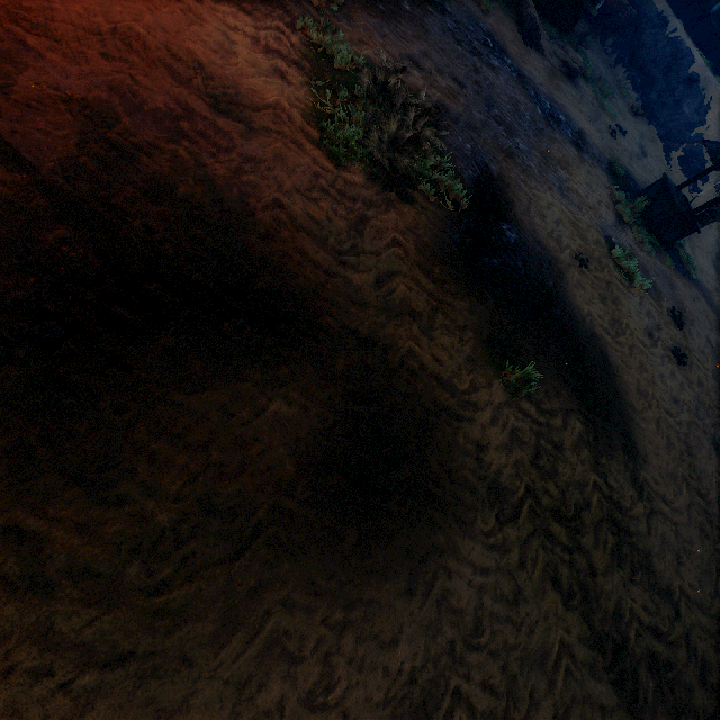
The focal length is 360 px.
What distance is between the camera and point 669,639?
4.35m

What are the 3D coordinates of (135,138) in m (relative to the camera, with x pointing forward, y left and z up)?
(2.97, 1.85, 1.83)

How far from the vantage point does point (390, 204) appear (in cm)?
443

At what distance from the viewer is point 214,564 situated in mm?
2256

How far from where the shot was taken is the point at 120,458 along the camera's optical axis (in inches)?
86.4

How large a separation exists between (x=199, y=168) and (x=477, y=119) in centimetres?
567

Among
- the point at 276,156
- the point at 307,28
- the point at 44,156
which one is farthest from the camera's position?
the point at 307,28

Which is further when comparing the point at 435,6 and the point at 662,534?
the point at 435,6

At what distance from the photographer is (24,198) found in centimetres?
241

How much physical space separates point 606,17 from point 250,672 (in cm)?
2651

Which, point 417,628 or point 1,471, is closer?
point 1,471

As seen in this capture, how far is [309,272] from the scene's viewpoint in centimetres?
344

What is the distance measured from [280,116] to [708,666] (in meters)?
8.51

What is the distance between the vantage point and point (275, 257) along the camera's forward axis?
3.28 meters

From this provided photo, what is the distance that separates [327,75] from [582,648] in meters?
7.14

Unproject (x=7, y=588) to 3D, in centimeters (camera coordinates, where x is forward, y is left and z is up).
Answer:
(179, 175, -114)

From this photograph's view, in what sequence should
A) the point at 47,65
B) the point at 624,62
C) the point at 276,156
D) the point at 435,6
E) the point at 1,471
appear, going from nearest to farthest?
the point at 1,471
the point at 47,65
the point at 276,156
the point at 435,6
the point at 624,62

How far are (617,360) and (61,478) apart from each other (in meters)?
7.50

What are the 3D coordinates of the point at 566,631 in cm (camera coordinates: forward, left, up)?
(353, -202, -266)

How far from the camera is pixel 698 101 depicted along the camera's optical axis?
1612cm

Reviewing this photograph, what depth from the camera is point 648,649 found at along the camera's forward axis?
13.4ft

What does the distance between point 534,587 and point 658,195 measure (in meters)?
12.2

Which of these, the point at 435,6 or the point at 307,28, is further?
the point at 435,6
